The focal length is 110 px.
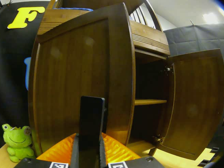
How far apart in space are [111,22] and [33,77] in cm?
26.0

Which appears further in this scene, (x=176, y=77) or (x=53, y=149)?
(x=176, y=77)

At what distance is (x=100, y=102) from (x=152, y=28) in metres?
0.539

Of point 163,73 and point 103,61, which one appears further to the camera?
point 163,73

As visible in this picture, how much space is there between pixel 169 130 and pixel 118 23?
54.5 cm

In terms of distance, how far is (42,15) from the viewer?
640 mm

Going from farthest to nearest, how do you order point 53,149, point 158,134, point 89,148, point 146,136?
point 146,136 → point 158,134 → point 89,148 → point 53,149

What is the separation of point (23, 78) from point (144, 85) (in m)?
0.825

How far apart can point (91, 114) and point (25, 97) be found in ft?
2.471

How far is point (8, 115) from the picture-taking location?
19.00 inches

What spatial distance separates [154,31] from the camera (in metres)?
0.460

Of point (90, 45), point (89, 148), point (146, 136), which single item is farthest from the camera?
point (146, 136)

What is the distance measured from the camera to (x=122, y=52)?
0.480 ft

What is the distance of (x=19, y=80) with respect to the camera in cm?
55.6

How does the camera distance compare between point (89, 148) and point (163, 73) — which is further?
point (163, 73)

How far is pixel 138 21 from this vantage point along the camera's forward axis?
757 millimetres

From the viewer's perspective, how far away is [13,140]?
0.812 ft

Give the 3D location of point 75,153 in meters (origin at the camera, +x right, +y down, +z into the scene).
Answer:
(-0.031, 0.077, 0.081)

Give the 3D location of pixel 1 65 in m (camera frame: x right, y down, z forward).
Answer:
(-0.767, -0.163, 0.459)

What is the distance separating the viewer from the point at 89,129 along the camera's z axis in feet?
0.361

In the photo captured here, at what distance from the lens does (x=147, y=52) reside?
0.435 meters

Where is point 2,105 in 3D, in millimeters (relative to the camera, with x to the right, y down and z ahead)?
(-760, 182, 460)

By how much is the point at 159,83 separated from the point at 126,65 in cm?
46.4
